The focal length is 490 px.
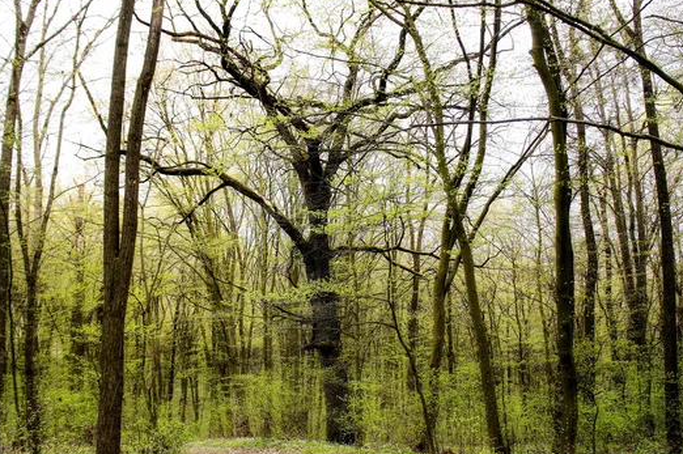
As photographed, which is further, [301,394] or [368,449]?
[301,394]

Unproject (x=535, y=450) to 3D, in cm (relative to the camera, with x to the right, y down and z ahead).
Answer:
(497, 573, 1248)

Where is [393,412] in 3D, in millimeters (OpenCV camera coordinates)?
(1206, 4341, 11370)

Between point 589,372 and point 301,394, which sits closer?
point 589,372

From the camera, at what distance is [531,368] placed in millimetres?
19668

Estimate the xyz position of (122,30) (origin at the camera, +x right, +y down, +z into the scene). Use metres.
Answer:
(-2.74, -2.46, 6.06)

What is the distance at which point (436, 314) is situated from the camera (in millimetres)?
9875

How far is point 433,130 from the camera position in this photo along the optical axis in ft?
29.7

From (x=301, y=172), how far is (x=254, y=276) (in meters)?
9.37

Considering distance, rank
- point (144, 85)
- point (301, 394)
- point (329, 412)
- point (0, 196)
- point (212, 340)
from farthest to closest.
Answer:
point (212, 340) > point (301, 394) > point (329, 412) > point (0, 196) > point (144, 85)

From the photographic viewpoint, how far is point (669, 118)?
9.65 m

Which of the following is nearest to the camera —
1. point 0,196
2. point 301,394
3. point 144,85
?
point 144,85

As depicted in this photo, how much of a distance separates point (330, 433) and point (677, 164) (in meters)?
14.8

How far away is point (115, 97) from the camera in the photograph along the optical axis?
19.5 feet

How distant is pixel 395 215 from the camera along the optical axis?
9.08 metres

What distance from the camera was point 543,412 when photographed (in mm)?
12644

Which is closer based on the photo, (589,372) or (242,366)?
(589,372)

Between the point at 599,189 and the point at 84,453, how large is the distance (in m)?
15.8

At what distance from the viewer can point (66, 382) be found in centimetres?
1427

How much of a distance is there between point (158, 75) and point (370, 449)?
14224 mm

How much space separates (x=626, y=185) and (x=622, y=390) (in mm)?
7402

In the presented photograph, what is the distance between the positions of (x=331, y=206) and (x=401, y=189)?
95.2 inches

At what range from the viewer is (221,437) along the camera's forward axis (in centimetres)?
1812
